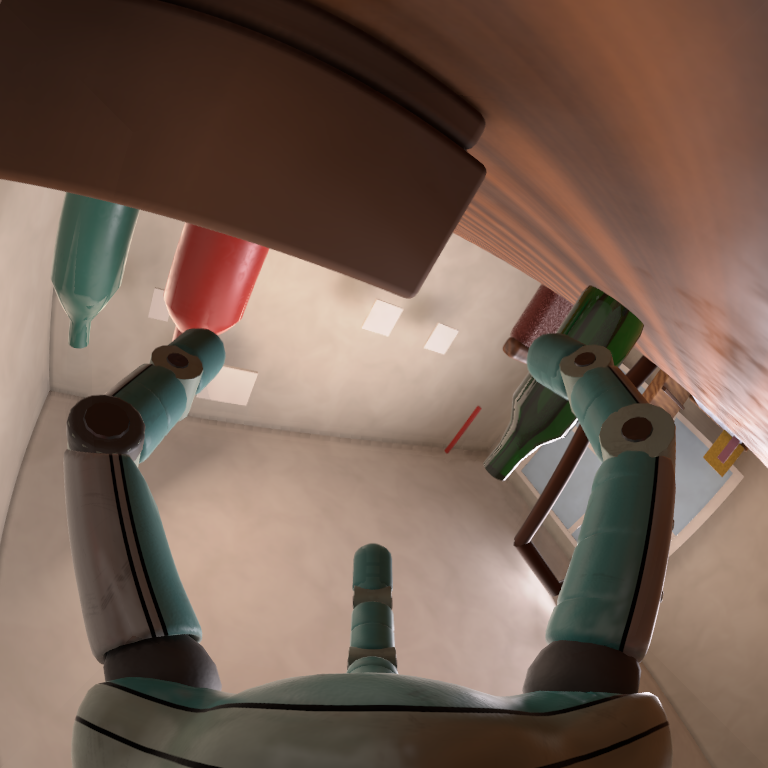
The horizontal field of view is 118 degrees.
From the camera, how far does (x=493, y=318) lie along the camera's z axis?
3.17m

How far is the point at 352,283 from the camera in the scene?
8.015 ft

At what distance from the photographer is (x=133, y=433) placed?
0.06 m

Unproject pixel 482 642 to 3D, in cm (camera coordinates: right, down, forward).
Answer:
(66.7, 175.0, 203.9)

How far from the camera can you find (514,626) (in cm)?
226.5

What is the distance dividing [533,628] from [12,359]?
148.38 inches

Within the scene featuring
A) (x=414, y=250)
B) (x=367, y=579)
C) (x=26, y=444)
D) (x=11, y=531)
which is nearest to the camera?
(x=414, y=250)

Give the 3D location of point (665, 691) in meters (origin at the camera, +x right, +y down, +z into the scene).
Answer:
(2.723, 2.975, 1.953)

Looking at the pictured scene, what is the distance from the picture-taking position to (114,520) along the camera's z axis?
4.7 centimetres

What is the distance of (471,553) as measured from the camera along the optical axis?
2.80 meters

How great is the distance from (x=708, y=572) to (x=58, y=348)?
538.4 cm

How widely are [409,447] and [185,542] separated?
8.004 ft

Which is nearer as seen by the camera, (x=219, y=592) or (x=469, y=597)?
(x=219, y=592)

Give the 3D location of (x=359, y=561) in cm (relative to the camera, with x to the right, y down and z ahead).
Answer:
(-1.1, 8.0, 15.5)

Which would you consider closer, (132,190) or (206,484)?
(132,190)

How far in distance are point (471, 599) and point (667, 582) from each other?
6.636ft

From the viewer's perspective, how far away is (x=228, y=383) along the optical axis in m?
2.23

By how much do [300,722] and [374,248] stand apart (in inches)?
3.28

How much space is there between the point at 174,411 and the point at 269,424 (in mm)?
2956

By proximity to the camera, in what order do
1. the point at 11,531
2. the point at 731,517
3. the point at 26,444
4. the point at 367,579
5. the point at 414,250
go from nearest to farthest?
the point at 414,250 < the point at 367,579 < the point at 11,531 < the point at 26,444 < the point at 731,517

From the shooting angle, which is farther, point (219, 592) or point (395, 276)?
point (219, 592)

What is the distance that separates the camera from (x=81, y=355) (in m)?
1.88

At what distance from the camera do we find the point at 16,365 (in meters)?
1.22
